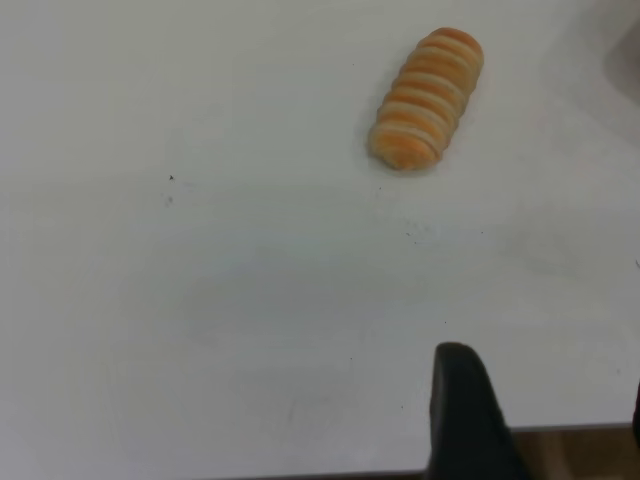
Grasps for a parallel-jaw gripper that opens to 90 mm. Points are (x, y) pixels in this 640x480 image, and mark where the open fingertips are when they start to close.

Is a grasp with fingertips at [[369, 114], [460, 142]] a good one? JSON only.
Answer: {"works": true}

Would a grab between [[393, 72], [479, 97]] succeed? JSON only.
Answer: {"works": true}

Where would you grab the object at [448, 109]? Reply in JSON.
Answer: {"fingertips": [[380, 86], [472, 123]]}

